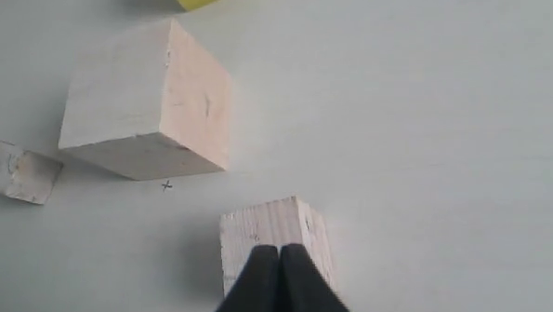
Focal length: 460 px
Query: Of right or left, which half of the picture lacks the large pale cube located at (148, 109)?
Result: Right.
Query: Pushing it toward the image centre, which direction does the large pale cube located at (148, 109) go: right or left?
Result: Right.
